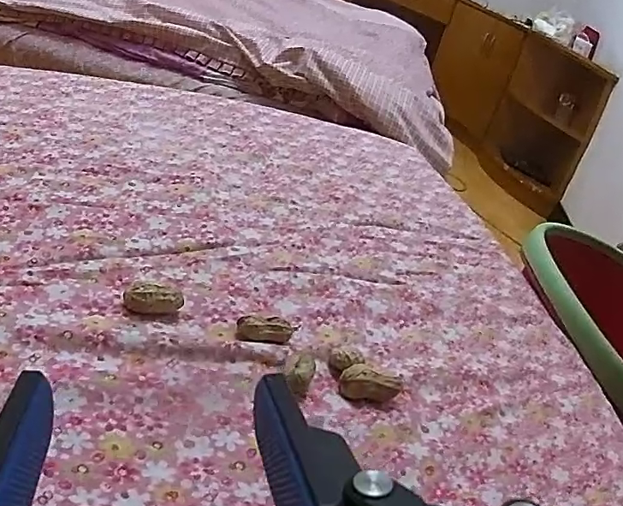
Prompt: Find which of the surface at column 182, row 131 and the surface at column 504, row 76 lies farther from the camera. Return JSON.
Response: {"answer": "surface at column 504, row 76"}

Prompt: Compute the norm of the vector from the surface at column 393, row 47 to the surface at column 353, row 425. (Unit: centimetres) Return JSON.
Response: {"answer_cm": 147.7}

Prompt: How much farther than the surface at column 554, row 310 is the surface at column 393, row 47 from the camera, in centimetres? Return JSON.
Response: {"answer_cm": 111.8}

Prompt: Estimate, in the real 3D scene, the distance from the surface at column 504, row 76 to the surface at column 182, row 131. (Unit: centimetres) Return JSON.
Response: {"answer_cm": 279.5}

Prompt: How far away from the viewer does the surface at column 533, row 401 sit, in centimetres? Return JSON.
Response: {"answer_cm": 30.0}

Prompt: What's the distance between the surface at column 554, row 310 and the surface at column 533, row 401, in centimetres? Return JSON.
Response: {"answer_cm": 12.1}

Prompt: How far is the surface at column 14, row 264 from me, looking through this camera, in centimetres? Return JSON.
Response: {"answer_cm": 23.6}

